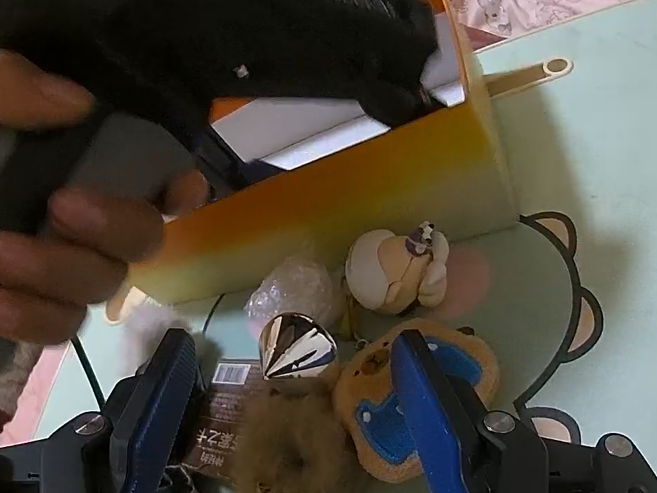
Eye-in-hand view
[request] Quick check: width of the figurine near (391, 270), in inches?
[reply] 1.5 inches
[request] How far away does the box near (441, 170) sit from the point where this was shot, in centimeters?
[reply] 14.6 centimeters
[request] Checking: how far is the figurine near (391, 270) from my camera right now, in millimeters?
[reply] 148 millimeters
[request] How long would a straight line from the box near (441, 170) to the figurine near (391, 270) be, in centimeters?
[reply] 4.0 centimeters
